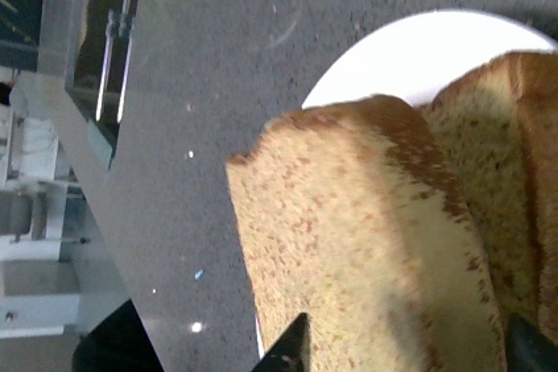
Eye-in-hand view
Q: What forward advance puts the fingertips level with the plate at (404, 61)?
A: 109 mm
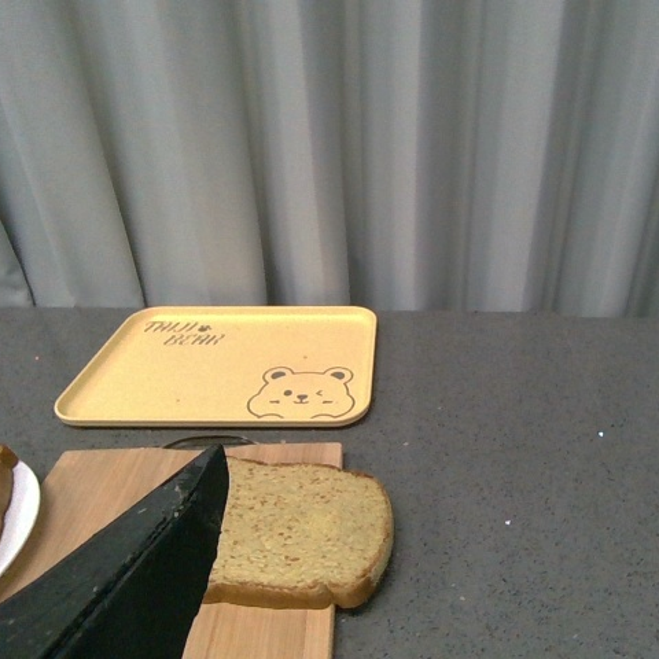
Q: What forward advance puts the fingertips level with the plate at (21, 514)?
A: 197 mm
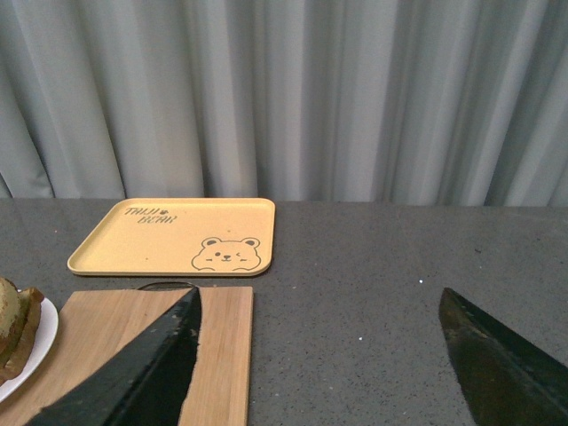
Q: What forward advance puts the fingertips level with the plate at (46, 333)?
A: 198 mm
